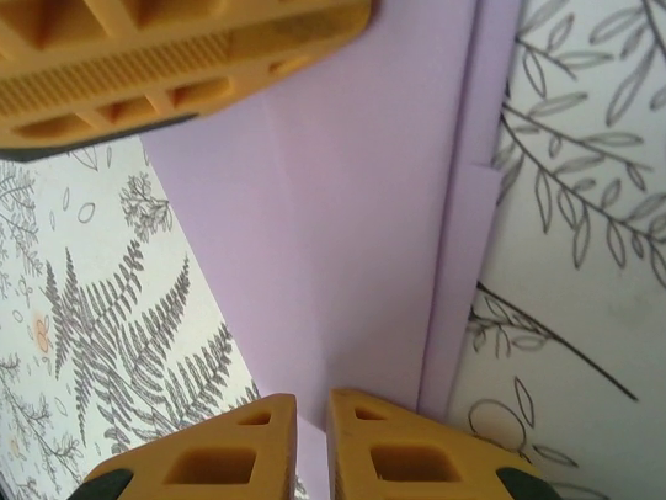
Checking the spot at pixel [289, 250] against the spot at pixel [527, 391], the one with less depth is the spot at pixel [527, 391].
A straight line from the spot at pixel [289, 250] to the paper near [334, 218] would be 1.3 centimeters long.
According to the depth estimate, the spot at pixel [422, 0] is 6.9 centimeters from the camera.
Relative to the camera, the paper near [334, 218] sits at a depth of 8.7 centimeters.
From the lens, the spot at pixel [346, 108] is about 8.1 centimeters away.
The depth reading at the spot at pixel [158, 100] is 7.7 centimeters.
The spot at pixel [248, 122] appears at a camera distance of 9.6 centimeters.
